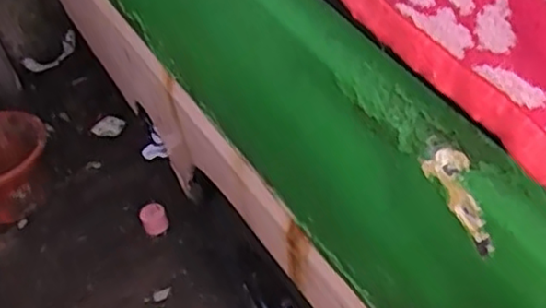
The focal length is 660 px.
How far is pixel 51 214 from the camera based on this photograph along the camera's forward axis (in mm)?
1718

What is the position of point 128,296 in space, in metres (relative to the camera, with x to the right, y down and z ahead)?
(-0.336, 0.332, 1.584)

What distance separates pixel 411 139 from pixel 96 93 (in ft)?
4.923

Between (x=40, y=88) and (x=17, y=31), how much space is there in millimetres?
196

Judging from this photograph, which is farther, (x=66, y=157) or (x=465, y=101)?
(x=66, y=157)

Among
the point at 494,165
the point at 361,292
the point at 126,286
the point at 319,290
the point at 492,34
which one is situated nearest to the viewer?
the point at 492,34

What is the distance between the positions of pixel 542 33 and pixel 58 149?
1744mm

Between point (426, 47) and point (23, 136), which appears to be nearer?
point (426, 47)

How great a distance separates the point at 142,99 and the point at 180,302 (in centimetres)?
56.8

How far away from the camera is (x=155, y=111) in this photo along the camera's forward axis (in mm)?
1141

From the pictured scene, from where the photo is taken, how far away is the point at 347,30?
1.585 ft

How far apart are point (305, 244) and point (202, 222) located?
2.900 ft

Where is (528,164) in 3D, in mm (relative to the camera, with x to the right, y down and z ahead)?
(140, 6, 357)

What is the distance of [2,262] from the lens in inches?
67.66

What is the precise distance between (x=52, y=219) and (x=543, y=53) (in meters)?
1.555

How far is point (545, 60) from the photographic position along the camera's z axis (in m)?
0.336

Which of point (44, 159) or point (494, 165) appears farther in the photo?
point (44, 159)

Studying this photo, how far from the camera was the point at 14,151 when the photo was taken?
1.725 metres

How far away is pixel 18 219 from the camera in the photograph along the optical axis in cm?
172.2

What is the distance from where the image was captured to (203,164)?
3.391 feet

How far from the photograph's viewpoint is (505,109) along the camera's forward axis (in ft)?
1.193

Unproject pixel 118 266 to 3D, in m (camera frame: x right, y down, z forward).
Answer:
(-0.370, 0.270, 1.628)

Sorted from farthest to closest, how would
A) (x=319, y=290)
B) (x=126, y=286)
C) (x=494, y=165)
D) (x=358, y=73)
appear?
1. (x=126, y=286)
2. (x=319, y=290)
3. (x=358, y=73)
4. (x=494, y=165)
